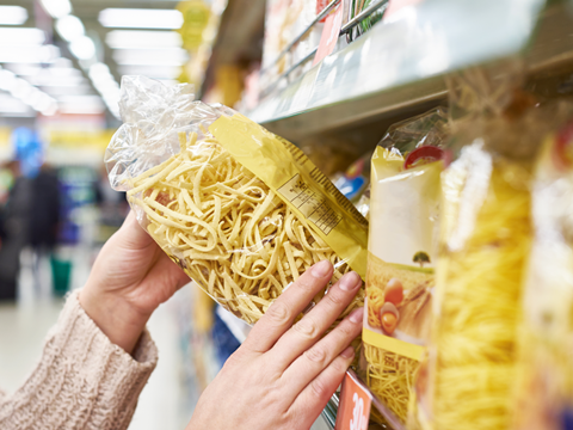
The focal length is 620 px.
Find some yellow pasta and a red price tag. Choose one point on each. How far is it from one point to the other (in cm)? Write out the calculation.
Yellow pasta: pixel (228, 228), depth ≈ 51.1 cm
Red price tag: pixel (330, 35), depth ≈ 52.6 cm
Offset across the image ≈ 18.6 cm
Depth offset = 52.6 − 51.1 = 1.5 cm
Total distance = √(offset across the image² + depth offset²) = √(18.6² + 1.5²) = 18.7 cm
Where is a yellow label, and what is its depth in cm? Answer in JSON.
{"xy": [297, 185], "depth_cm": 51.6}
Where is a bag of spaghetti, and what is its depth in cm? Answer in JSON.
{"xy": [401, 256], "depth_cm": 43.5}
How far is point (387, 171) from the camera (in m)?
0.457
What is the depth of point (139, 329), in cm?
73.2
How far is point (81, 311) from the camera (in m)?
0.710
